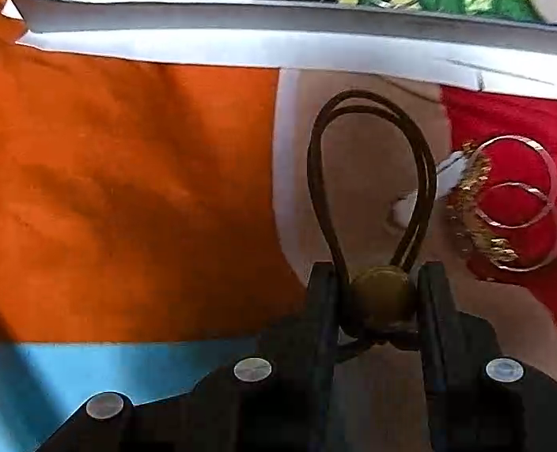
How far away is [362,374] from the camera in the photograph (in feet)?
0.459

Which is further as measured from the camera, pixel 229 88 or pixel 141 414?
pixel 229 88

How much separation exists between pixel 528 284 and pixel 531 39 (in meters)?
0.117

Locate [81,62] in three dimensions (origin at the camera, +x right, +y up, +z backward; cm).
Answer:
(-8.5, 6.4, -18.4)

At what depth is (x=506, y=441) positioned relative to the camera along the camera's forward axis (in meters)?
0.068

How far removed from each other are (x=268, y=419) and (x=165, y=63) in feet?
0.535

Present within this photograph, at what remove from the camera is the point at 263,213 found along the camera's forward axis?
0.185m

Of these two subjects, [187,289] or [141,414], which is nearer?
[141,414]

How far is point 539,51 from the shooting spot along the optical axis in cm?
21.1

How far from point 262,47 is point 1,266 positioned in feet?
0.446

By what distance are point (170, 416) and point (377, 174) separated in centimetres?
14.4

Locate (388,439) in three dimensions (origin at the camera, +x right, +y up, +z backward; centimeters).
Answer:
(3.0, -6.6, -13.5)

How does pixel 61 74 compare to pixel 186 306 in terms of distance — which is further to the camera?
pixel 61 74

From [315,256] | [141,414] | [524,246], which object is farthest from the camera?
[524,246]

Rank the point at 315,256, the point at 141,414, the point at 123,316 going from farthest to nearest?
the point at 315,256, the point at 123,316, the point at 141,414

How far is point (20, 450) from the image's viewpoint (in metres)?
0.110

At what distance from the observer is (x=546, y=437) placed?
0.061 m

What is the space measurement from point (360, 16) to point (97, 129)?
0.374ft

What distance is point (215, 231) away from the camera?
0.550 feet

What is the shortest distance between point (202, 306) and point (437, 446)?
0.087 meters

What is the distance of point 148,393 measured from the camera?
129 mm

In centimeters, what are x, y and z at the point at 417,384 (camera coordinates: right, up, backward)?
(4.1, -5.0, -14.0)

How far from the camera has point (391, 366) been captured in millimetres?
142
